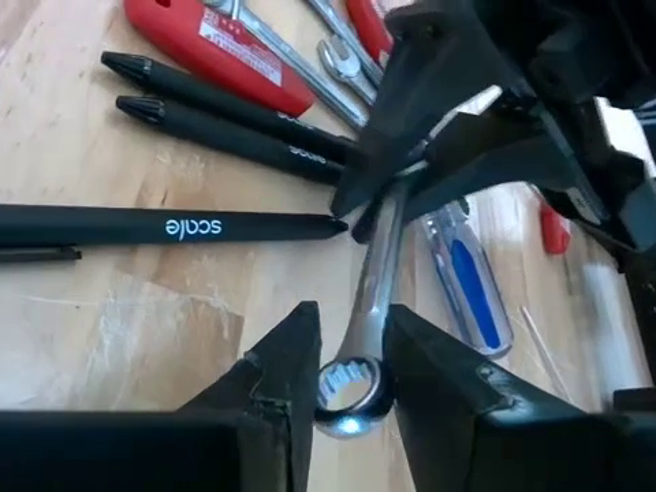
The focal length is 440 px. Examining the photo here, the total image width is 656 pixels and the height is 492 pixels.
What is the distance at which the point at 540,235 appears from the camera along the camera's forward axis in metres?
0.364

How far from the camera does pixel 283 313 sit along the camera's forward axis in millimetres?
158

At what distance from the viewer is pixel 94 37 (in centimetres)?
13.5

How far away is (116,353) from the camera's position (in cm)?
11.4

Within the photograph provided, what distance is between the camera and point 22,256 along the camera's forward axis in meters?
0.103

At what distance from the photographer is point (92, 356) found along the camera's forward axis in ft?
0.360

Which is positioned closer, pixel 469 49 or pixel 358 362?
pixel 358 362

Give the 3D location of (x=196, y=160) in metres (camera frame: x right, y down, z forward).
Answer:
(-0.045, -0.029, 0.150)

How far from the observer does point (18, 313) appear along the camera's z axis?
101 millimetres

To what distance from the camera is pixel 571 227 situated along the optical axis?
1.417 feet

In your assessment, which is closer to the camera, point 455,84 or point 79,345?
point 79,345

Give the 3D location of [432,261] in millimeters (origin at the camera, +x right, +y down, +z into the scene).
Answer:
(54, 8, 233)

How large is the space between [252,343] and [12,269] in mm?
71

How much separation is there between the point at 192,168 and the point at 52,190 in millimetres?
45

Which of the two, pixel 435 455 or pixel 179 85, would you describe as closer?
pixel 435 455

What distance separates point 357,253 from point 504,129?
7.7cm

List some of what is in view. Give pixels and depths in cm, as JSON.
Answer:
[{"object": "silver wrench", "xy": [376, 293], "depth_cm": 12.4}]

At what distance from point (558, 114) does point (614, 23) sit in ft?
0.103
